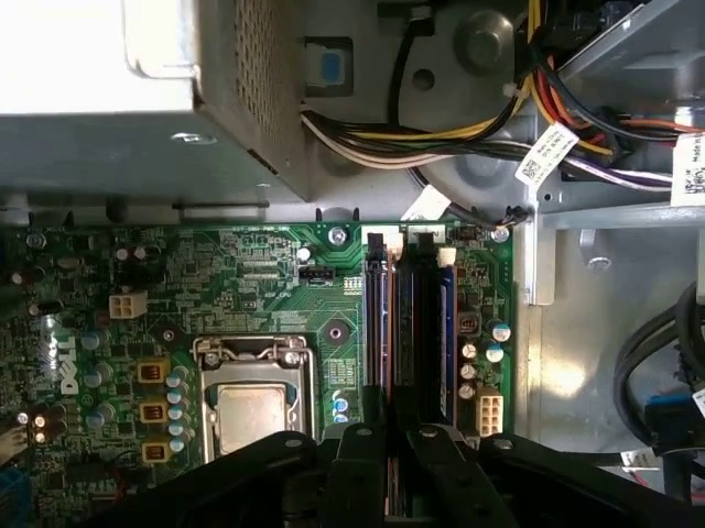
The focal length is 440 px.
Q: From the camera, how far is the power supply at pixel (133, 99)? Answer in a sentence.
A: From the look of it, the power supply at pixel (133, 99) is 1.9 inches from the camera.
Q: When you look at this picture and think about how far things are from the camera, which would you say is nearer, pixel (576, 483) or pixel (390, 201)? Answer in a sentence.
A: In the depth comparison of pixel (576, 483) and pixel (390, 201), the closer one is pixel (576, 483).
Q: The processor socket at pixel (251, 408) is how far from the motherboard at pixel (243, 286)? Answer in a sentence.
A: Measured point to point, the motherboard at pixel (243, 286) and the processor socket at pixel (251, 408) are 2.2 inches apart.
